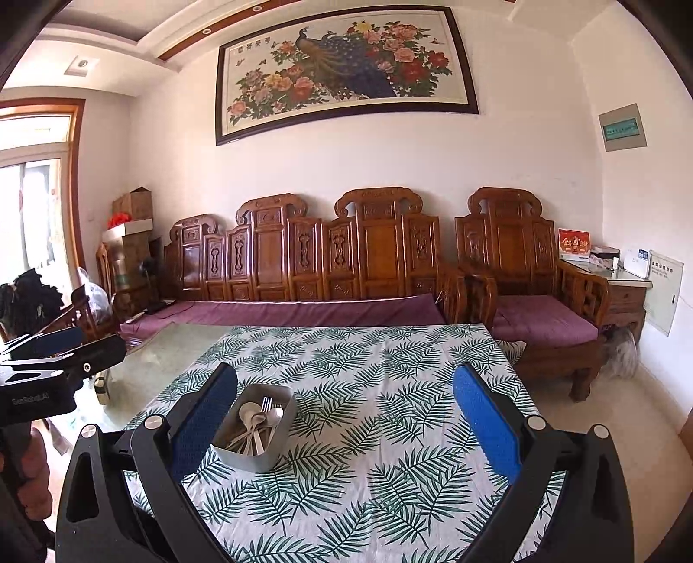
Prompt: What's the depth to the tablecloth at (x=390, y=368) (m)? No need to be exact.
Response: Its depth is about 0.67 meters.

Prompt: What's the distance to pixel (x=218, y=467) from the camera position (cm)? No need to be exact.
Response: 38 centimeters.

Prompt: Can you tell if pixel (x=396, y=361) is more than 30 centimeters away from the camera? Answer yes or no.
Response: Yes.

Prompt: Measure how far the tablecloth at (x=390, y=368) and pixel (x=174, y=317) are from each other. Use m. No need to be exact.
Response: It comes to 1.44 meters.

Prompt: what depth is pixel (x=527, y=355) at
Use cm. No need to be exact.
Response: 86 centimeters or so.

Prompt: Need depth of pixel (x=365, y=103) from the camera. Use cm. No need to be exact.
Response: Looks like 132 centimeters.

